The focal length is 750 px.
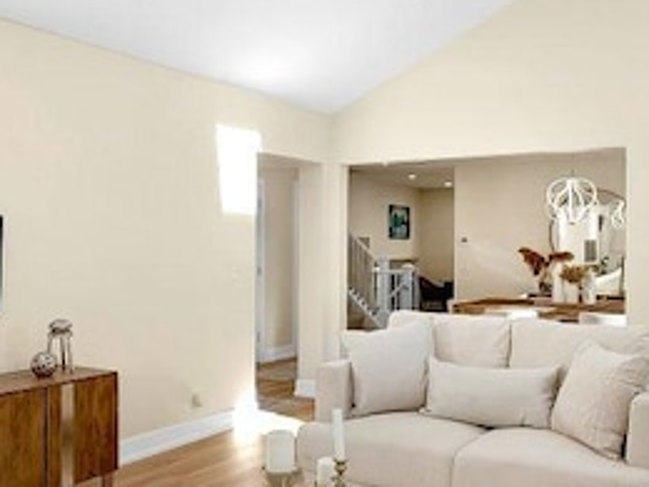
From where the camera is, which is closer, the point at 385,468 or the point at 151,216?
the point at 385,468

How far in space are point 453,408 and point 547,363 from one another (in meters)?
0.49

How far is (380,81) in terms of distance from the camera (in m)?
6.04

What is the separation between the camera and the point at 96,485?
159 inches

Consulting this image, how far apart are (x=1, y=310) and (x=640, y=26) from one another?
433 centimetres

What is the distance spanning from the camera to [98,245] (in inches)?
174

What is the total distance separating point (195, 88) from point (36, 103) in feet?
4.03

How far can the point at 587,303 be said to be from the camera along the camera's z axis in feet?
19.8

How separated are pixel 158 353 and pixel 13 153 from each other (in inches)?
59.8

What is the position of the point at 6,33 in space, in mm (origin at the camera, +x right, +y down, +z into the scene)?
(-1601, -1064, 3931)

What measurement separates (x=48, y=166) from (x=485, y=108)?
10.3 feet

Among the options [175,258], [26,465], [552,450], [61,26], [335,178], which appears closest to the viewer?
[552,450]

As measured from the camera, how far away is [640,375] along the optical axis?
2.92m

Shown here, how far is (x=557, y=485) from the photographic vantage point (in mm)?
2770

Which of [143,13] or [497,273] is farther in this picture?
[497,273]

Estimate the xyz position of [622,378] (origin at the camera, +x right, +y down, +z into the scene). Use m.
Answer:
(1.18, 0.53, 2.91)

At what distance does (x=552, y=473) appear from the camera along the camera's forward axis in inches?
110

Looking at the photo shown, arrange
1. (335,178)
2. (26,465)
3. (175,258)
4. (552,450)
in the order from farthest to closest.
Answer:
(335,178), (175,258), (26,465), (552,450)

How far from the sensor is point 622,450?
9.45 feet

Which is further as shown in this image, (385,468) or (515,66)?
(515,66)

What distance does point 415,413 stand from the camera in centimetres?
359

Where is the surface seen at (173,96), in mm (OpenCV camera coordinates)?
(-952, -943, 4892)

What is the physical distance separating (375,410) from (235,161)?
242 cm
